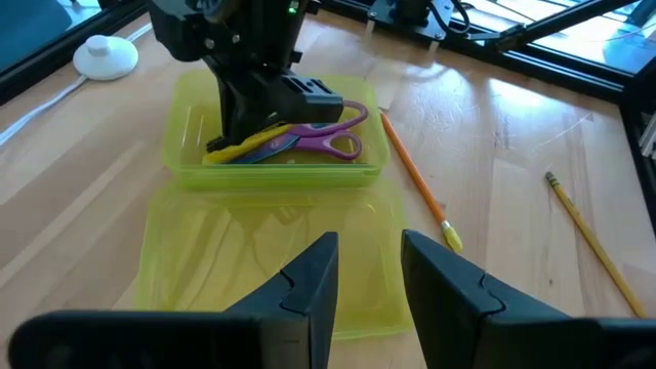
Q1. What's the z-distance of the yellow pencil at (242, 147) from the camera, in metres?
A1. It's roughly 0.332 m from the lens.

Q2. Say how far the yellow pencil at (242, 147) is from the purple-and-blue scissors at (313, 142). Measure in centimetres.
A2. That's roughly 7.6 cm.

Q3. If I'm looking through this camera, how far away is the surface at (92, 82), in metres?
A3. The depth is 0.392 m.

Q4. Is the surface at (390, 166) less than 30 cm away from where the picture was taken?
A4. nope

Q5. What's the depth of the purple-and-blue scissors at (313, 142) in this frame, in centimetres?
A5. 36.1 cm from the camera.

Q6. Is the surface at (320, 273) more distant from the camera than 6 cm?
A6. yep

